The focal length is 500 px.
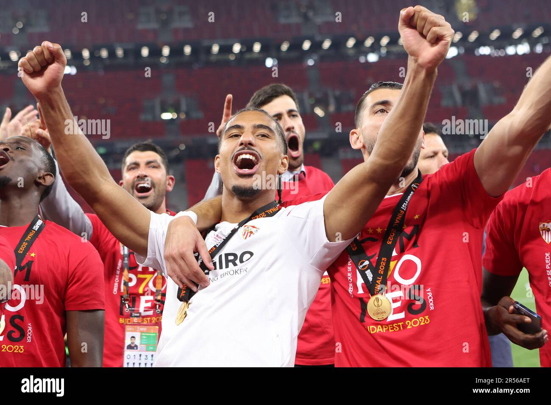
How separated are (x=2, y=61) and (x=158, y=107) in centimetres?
745

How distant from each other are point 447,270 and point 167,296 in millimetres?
1191

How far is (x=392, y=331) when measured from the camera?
1925 mm

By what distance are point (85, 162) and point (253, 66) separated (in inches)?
873

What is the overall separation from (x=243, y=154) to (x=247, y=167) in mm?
109

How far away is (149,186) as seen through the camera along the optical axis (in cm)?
404

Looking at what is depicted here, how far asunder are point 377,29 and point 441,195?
22836 millimetres

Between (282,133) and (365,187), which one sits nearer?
(365,187)

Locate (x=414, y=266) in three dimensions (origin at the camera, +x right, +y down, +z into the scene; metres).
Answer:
(0.54, 0.25, 1.96)

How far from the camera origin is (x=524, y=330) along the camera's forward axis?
1996 millimetres

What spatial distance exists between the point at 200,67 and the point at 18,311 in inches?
887

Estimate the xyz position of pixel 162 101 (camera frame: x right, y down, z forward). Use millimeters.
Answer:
(-5014, -4504, 22484)

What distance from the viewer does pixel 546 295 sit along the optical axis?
2145 mm

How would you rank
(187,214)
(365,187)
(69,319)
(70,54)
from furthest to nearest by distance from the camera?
(70,54) → (69,319) → (187,214) → (365,187)

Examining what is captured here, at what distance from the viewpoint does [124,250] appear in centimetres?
350

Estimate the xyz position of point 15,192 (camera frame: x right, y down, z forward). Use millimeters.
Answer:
(-1564, -62, 3035)

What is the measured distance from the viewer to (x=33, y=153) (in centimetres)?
314

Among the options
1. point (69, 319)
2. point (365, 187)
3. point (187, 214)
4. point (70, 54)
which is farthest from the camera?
point (70, 54)

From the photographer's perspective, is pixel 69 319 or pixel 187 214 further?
pixel 69 319

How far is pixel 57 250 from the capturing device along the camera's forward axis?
9.59 feet

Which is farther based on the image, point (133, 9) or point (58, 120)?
point (133, 9)

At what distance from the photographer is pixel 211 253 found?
2.18 metres

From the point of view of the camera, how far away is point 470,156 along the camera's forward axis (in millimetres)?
2020
